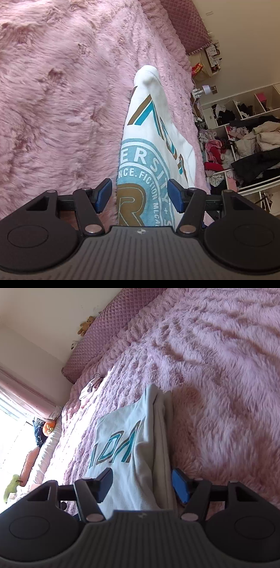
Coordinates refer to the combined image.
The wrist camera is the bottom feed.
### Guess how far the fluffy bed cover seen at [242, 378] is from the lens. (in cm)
16.6 cm.

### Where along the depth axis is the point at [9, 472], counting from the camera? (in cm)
161.6 cm.

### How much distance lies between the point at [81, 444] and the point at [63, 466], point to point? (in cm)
21.1 cm.

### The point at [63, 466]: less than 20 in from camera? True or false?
False.

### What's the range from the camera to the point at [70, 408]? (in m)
1.592 m.

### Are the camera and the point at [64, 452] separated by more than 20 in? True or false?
True.

